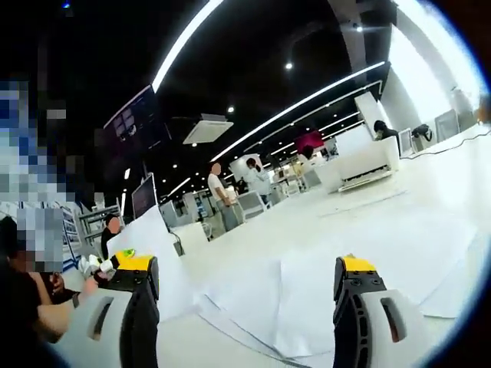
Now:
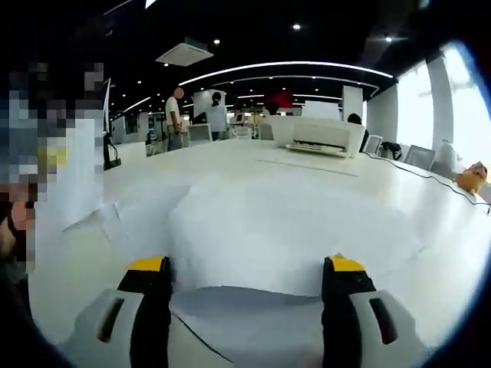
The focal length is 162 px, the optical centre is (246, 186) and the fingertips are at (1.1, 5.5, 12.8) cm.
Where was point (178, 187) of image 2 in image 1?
[262, 266]
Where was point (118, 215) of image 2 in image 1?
[215, 304]
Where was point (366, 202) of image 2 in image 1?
[424, 215]
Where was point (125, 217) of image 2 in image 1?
[224, 305]
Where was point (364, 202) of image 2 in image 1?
[421, 216]
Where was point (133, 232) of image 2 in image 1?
[240, 317]
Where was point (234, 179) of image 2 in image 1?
[309, 245]
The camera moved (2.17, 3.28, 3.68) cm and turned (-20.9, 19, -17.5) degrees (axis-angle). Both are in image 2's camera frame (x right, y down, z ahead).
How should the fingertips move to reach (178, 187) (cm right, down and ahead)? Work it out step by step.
Same point in image 1: (262, 266)
Lens distortion: too large to triangulate
Estimated depth ≈ 26.6 cm
Right of the camera ≈ -11.9 cm
Down from the camera ≈ 0.2 cm
Offset = (right, down, depth) - fingertips = (-11.9, 0.2, 26.6) - (1.1, 5.5, 12.8) = (-13.0, -5.3, 13.8) cm
Between the fingers? no
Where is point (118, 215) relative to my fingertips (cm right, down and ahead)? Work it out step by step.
Same point in image 1: (215, 304)
Lens distortion: too large to triangulate
Estimated depth ≈ 17.0 cm
Right of the camera ≈ -17.7 cm
Down from the camera ≈ 4.0 cm
Offset = (right, down, depth) - fingertips = (-17.7, 4.0, 17.0) - (1.1, 5.5, 12.8) = (-18.8, -1.5, 4.2) cm
Between the fingers? no
